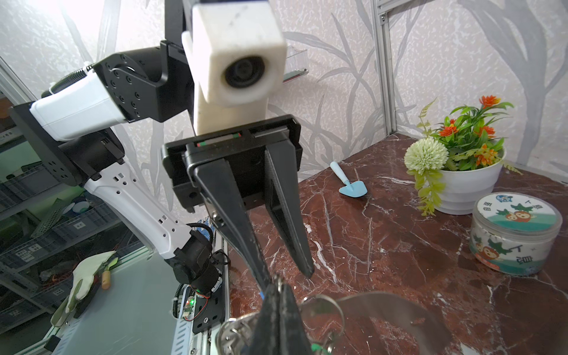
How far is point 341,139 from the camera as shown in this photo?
0.803 metres

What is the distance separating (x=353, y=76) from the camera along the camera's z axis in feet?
2.361

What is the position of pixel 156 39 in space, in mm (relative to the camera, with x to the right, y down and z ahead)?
(-331, -361, 550)

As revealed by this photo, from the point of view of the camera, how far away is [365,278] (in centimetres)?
38.4

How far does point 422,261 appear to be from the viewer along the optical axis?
0.369m

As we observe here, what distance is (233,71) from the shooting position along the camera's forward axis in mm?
81

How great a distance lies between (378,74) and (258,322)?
868 millimetres

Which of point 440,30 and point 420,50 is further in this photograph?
point 420,50

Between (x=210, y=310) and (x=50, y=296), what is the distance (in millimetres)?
2581

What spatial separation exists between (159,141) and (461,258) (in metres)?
0.805

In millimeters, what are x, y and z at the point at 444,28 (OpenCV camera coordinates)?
(428, -359, 510)

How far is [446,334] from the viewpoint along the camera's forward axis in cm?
28.3

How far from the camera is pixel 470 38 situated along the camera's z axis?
1.543 feet

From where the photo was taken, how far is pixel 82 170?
0.322m

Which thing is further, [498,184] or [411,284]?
[498,184]

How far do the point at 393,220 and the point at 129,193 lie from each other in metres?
0.554

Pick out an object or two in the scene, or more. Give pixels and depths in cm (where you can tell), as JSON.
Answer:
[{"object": "small blue shovel", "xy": [351, 186], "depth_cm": 59.6}, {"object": "flower pot", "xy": [464, 184], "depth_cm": 35.6}, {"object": "round tin", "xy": [516, 236]}]

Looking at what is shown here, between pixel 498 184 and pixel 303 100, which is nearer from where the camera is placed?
pixel 498 184
